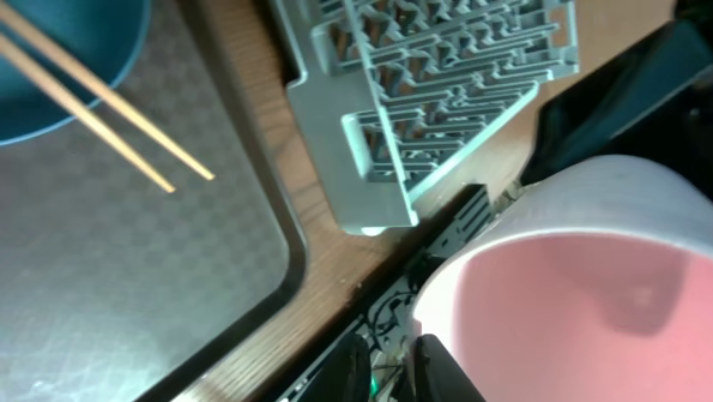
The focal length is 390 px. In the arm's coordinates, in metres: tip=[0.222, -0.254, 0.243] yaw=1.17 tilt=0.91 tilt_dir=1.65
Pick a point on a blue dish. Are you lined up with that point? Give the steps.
Blue dish: at (100, 28)
Going straight down, the gripper lands at: (104, 242)
Offset right in the picture ≈ -0.002 m
Offset up in the picture ≈ 0.133 m
Picture right, in the arm's axes = (cos(yaw), sin(yaw)) = (cos(1.17), sin(1.17)) = (0.390, 0.921)
Picture up, in the arm's axes = (-sin(yaw), cos(yaw)) = (-0.921, 0.390)
Move = offset right · picture right + offset up · picture up = -0.002 · (0.390, 0.921) + 0.133 · (-0.921, 0.390) = (-0.123, 0.050) m
Target = tip + move = (0.222, -0.254) + (-0.123, 0.050) = (0.099, -0.204) m
Length of the move = √((-0.123)² + 0.050²) = 0.133 m
Lined up (within 0.02 m)? 0.133 ≥ 0.02, so no
